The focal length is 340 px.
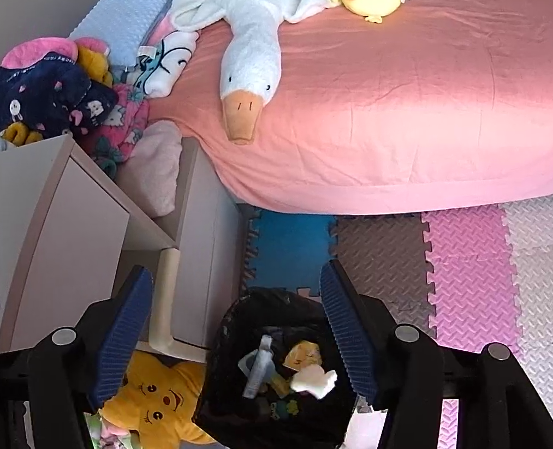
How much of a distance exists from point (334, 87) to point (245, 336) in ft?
2.13

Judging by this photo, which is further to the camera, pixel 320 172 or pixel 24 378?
pixel 320 172

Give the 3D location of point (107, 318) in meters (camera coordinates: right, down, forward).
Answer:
(-0.046, 0.028, 0.083)

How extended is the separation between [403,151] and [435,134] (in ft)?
0.29

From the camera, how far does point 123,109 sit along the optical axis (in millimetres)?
640

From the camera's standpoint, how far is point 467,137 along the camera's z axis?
67.6cm

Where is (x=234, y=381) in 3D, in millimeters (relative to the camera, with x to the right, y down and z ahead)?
(-101, 422, 825)

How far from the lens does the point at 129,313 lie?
93 millimetres

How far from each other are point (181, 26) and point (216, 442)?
3.904 ft

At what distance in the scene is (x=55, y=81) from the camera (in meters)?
0.49

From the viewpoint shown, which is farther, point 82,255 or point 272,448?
point 272,448

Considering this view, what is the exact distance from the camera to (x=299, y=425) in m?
0.75

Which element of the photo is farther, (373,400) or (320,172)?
(320,172)

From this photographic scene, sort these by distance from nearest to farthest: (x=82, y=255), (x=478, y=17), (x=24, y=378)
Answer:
(x=24, y=378), (x=82, y=255), (x=478, y=17)

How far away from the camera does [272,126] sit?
0.71 metres

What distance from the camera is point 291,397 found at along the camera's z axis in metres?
0.80

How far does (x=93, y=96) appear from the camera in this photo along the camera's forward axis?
566mm

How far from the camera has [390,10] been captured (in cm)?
75.0

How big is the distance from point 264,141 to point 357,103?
226 mm

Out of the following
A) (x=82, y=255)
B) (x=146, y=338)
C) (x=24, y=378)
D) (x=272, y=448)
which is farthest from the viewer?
(x=272, y=448)

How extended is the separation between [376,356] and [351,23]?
0.92m

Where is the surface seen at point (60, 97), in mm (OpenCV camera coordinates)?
(-401, -230, 498)

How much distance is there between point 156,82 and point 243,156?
0.921ft
